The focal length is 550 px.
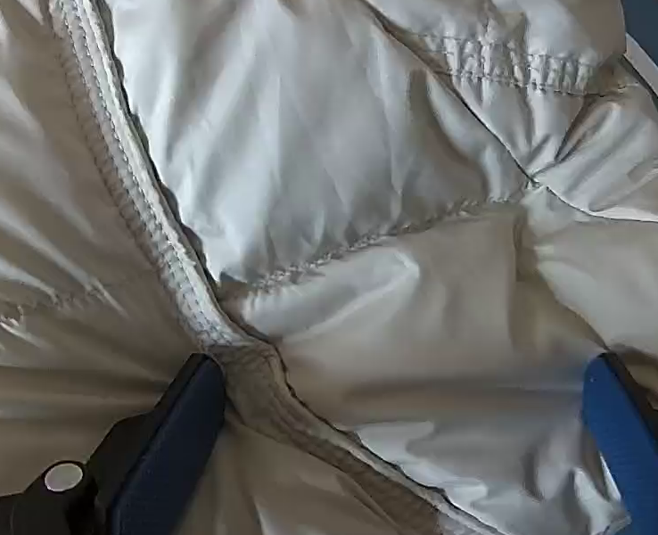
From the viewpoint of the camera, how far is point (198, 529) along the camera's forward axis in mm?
96

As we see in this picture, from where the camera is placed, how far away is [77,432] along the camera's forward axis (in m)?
0.106

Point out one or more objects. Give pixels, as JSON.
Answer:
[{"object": "cream quilted jacket", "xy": [250, 138]}]

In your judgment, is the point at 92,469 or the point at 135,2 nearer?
the point at 92,469

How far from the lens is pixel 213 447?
10.8 cm

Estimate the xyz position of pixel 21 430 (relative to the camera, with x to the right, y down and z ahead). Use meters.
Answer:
(-0.065, 0.035, 0.100)

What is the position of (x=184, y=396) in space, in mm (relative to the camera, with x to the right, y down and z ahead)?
(-28, 24, 101)

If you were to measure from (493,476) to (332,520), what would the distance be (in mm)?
34

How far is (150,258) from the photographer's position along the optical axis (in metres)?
0.117

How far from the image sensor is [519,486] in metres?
0.104

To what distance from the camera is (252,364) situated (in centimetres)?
11.7

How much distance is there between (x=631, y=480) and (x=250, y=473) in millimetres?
73

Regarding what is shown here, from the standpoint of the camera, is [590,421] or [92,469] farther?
[590,421]

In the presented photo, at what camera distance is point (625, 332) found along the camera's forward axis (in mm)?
109

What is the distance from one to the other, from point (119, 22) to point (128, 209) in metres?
0.042

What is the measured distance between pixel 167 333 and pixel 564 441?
3.50 inches

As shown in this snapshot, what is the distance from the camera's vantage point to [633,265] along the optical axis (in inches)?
4.39
